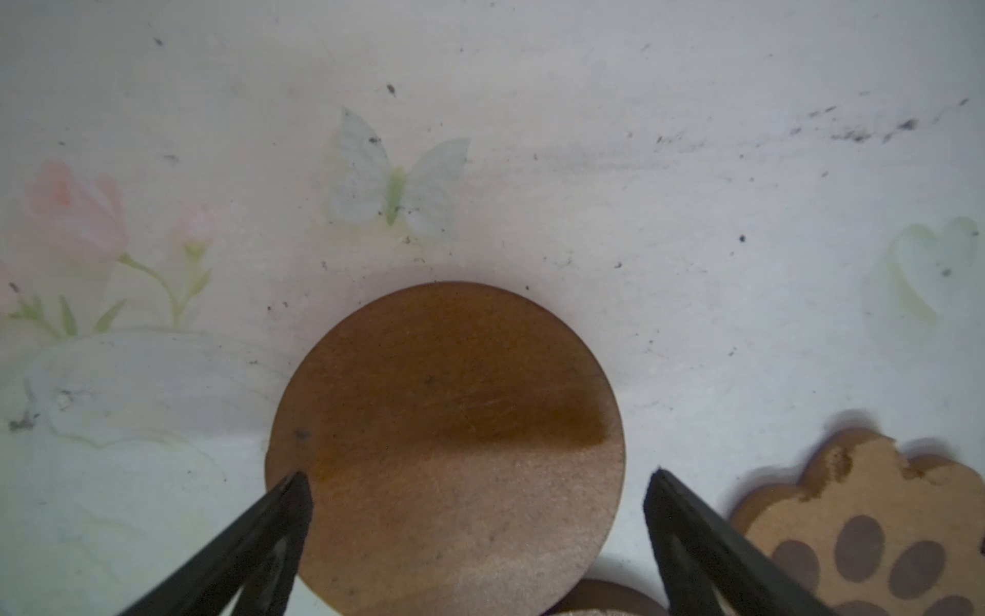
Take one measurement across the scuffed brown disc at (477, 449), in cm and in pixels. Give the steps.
Physical size ≈ 10.8 cm
Edge pixels: (269, 449), (624, 449)
Size in pixels = 624 - 269 = 355 px
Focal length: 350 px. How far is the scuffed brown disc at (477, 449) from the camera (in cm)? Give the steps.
Depth = focal length × physical size / size in pixels = 350 × 10.8 / 355 = 10.6 cm
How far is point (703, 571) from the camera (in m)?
0.075
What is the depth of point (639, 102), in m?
0.113
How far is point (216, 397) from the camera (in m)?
0.110
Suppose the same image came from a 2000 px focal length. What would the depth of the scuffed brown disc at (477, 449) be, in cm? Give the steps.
Depth = focal length × physical size / size in pixels = 2000 × 10.8 / 355 = 60.8 cm
